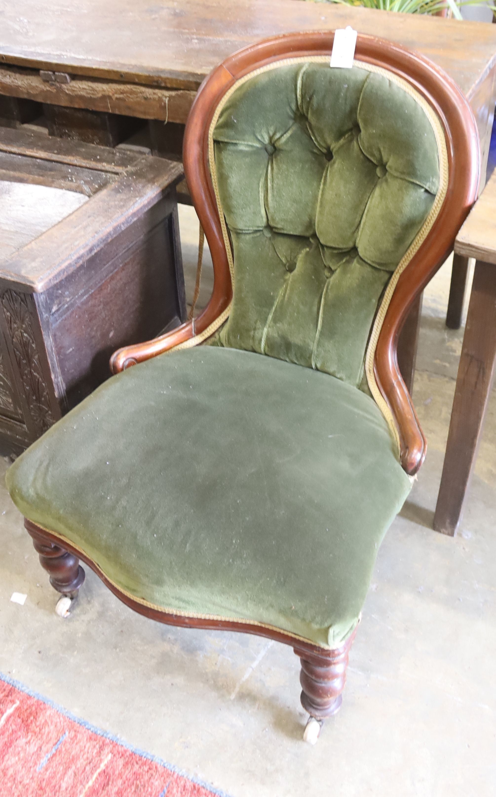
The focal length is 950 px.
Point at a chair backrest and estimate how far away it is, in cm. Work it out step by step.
Position in the image: (328, 202)
Edges: (321, 37), (410, 470)
Size in the image = sqrt((410 - 321)^2 + (470 - 37)^2) = 442 px
Real size ≈ 68.6 cm
Depth = focal length * real size / size in the image = 950 * 68.6 / 442 = 147.4 cm
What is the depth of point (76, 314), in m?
1.56
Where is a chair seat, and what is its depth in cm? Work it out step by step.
Position in the image: (224, 489)
Edges: (23, 454), (390, 518)
Size in the image = sqrt((390 - 23)^2 + (518 - 454)^2) = 373 px
Real size ≈ 53.0 cm
Depth = focal length * real size / size in the image = 950 * 53.0 / 373 = 135.0 cm
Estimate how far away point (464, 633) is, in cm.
157.4
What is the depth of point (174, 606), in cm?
131.8
